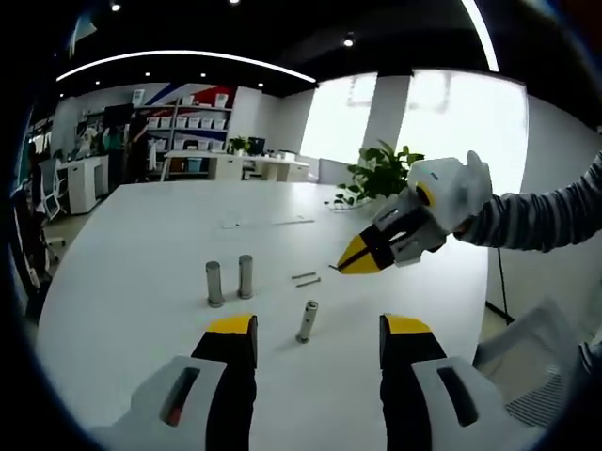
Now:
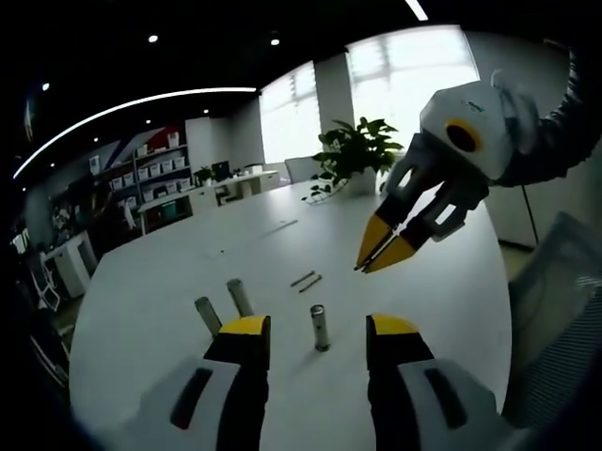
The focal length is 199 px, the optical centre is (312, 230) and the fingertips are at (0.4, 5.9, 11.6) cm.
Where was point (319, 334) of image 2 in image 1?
[305, 326]
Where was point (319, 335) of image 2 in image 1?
[304, 328]
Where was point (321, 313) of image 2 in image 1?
[314, 309]
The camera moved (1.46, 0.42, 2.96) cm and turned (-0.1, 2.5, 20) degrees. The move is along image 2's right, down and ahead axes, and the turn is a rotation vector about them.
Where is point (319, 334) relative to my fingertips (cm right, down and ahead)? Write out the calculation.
In image 1: (305, 326)
Lens distortion: too large to triangulate
Estimated depth ~ 18.4 cm
Right of the camera ~ 0.7 cm
Down from the camera ~ 10.7 cm
Offset = (right, down, depth) - fingertips = (0.7, 10.7, 18.4) - (0.4, 5.9, 11.6) = (0.3, 4.8, 6.8) cm
Between the fingers? no
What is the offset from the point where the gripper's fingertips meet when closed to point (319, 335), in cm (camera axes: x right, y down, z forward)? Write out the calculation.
In image 1: (304, 328)
Lens distortion: too large to triangulate
Estimated depth ~ 18.5 cm
Right of the camera ~ 0.7 cm
Down from the camera ~ 11.0 cm
Offset = (right, down, depth) - fingertips = (0.7, 11.0, 18.5) - (0.4, 5.9, 11.6) = (0.3, 5.1, 6.9) cm
Between the fingers? no
